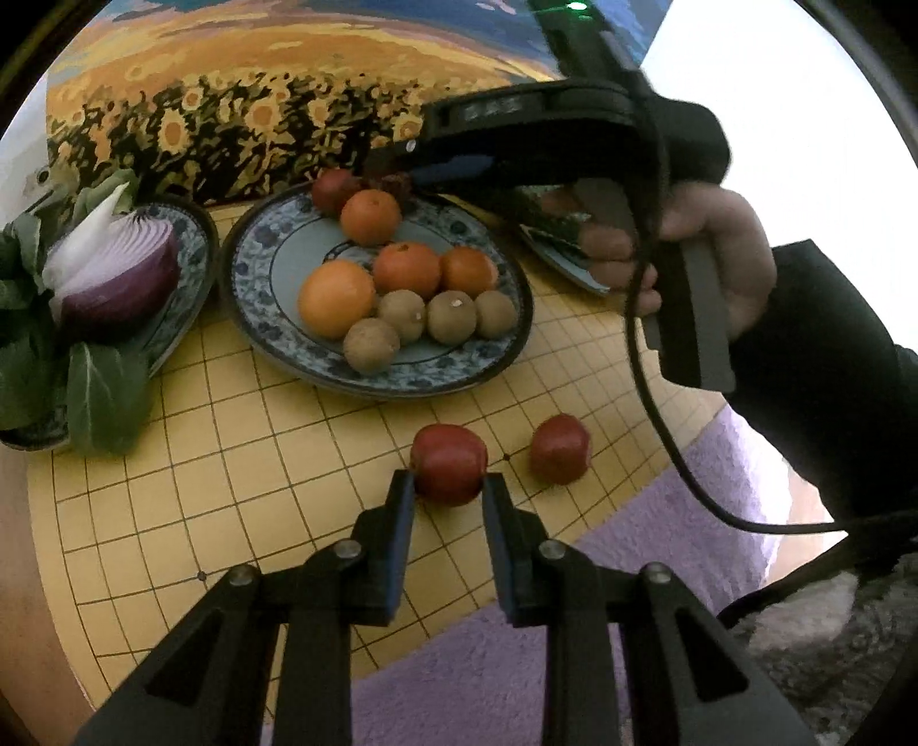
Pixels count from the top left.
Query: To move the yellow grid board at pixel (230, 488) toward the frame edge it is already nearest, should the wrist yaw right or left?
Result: Right.
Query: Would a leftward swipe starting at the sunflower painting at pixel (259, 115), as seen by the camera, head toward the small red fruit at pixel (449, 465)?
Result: No.
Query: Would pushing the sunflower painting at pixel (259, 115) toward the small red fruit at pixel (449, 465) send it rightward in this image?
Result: Yes.
